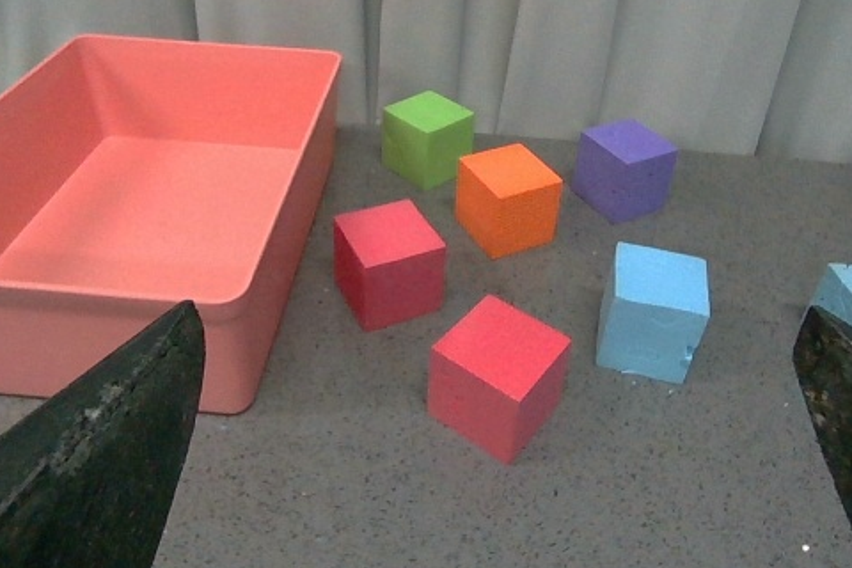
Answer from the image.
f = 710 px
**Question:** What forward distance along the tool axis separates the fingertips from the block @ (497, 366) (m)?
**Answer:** 0.215 m

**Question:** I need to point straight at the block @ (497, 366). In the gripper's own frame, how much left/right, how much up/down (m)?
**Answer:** 0.028 m to the right; 0.209 m down

